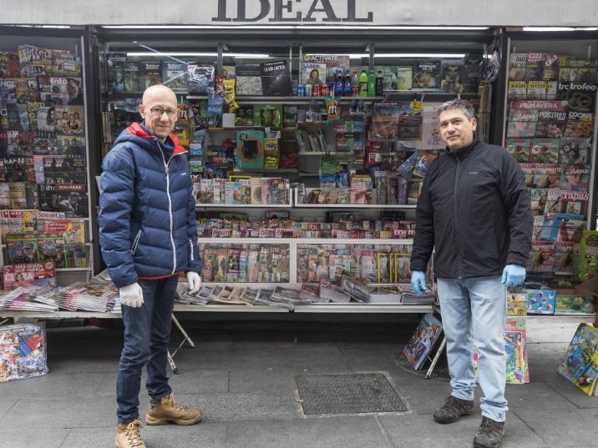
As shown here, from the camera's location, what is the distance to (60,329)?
5011 mm

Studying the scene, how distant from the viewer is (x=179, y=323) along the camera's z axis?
4758 mm

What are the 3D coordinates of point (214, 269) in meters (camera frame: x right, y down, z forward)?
(-0.79, 0.42, 4.76)

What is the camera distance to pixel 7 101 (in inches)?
183

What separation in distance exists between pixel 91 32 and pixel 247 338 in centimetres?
321

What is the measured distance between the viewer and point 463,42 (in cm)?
496

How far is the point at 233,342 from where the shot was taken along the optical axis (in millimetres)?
4716

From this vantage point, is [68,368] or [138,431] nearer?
[138,431]

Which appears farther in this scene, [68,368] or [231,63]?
[231,63]

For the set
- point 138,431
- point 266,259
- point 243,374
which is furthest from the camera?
point 266,259

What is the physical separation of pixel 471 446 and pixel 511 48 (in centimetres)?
343

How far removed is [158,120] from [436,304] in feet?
8.91

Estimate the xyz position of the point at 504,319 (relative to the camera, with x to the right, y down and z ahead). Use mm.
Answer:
(1221, 567, 3050)

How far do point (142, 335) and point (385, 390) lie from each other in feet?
6.00

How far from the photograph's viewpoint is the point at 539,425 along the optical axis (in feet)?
10.4

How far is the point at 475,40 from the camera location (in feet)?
16.1

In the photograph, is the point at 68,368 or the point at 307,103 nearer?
the point at 68,368

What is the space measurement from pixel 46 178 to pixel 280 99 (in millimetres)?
2336

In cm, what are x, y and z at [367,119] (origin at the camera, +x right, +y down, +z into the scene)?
(68, -104, 512)

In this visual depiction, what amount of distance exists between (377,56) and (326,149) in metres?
1.06

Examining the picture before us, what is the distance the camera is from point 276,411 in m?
3.35

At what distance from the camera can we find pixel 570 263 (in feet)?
15.5

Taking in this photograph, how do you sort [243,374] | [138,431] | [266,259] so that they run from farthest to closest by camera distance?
[266,259]
[243,374]
[138,431]
